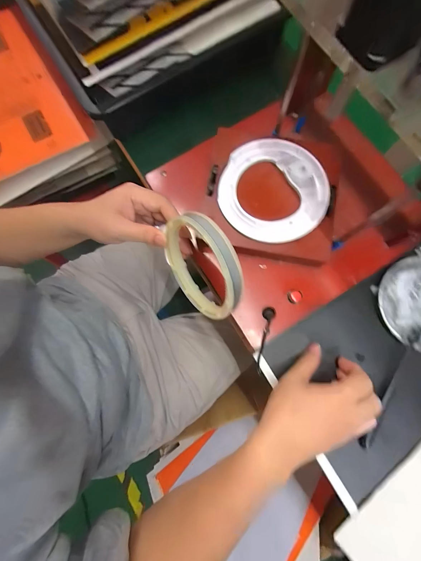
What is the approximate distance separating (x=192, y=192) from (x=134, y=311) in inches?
10.40

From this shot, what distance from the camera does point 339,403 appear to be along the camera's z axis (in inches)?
11.00

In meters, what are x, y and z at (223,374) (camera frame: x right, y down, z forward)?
(0.026, 0.195, 0.523)

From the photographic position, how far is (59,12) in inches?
11.32

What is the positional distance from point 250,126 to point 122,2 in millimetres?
199

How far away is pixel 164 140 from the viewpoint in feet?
1.370

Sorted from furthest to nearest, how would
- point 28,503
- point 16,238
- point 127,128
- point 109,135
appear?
point 109,135
point 127,128
point 16,238
point 28,503

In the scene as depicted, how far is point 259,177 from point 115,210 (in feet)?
0.608

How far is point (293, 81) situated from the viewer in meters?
0.263

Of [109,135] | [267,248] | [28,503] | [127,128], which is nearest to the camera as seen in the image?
[28,503]

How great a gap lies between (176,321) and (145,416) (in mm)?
210

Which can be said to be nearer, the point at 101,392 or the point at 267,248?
the point at 267,248

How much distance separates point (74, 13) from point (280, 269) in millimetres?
375

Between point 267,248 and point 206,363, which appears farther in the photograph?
point 206,363

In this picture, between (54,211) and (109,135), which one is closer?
(54,211)

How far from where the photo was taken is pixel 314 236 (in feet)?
0.976

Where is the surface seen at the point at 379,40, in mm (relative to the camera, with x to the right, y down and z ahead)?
(112, -159, 166)

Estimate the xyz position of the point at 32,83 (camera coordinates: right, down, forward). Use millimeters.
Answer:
(-344, -382, 487)

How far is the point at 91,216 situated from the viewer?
30.7 centimetres

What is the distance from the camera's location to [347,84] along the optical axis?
19.6cm

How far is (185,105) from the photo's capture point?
0.393 meters

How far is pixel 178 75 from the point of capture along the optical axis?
35.6cm

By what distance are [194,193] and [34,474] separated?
0.346m
